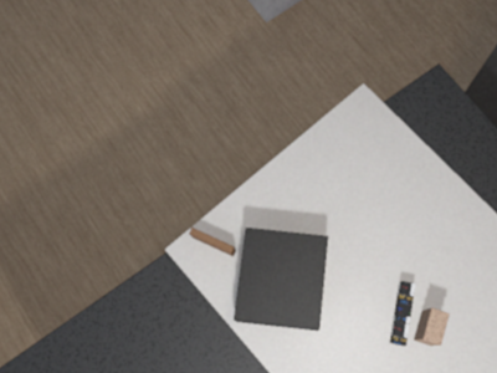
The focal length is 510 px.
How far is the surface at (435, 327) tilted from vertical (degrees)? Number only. 89
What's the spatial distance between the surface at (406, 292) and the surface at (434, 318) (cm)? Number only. 5.6
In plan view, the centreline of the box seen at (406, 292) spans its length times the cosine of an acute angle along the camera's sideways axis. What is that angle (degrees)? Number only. 77
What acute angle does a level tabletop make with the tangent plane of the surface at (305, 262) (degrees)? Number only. 0
